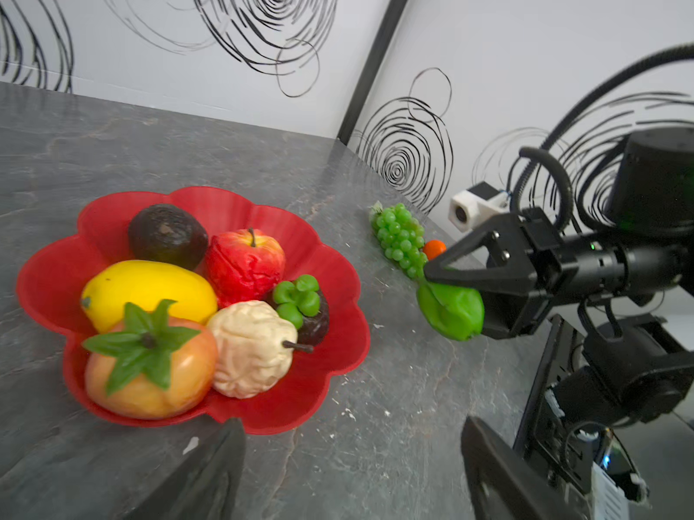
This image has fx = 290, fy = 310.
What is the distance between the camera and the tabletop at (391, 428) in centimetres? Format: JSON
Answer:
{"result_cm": 26.9}
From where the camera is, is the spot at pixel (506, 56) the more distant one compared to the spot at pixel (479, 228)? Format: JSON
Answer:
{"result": true}
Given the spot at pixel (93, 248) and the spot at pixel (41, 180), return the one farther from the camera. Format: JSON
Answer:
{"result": "spot at pixel (41, 180)"}
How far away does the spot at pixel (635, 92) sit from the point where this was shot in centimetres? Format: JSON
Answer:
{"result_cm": 50.4}
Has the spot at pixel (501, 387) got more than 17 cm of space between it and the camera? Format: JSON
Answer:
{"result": true}
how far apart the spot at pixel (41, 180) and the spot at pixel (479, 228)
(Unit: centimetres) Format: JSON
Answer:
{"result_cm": 43.1}
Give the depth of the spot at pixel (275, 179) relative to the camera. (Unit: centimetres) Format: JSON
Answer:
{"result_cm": 52.4}
